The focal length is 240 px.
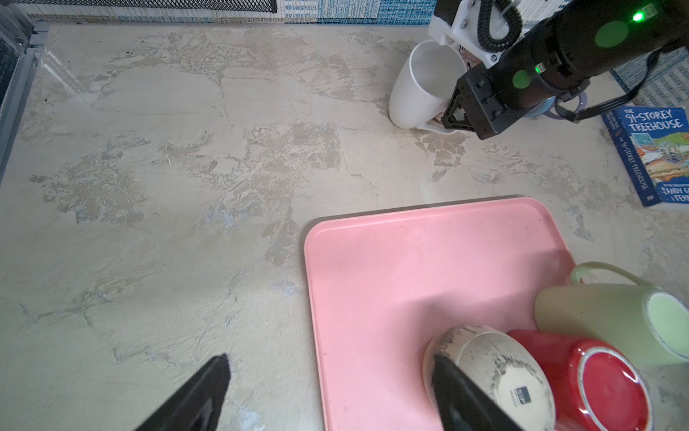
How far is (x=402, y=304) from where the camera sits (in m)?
0.30

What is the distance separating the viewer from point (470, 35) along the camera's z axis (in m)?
0.25

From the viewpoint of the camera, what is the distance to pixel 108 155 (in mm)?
320

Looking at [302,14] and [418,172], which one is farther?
[302,14]

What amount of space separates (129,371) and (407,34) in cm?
66.2

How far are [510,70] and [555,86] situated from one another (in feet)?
0.12

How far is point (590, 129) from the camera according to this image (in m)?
0.47

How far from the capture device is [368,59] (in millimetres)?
456

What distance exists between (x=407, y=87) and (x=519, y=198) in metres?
0.23

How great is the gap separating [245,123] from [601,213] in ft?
1.95

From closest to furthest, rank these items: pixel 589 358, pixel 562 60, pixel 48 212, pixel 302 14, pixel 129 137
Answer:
pixel 562 60 < pixel 589 358 < pixel 48 212 < pixel 129 137 < pixel 302 14

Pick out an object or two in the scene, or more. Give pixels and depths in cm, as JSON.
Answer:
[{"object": "pink tray", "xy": [409, 261], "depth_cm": 32.1}, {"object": "desk", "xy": [149, 149], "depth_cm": 33.2}]

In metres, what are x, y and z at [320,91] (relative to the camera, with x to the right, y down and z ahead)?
(-0.017, -0.185, 0.410)

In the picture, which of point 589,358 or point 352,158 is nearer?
point 589,358

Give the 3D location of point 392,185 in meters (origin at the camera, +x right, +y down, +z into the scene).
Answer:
(0.092, -0.032, 0.363)

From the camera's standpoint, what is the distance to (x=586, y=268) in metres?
0.32

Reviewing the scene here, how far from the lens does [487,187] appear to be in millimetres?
387

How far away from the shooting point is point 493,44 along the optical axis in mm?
235
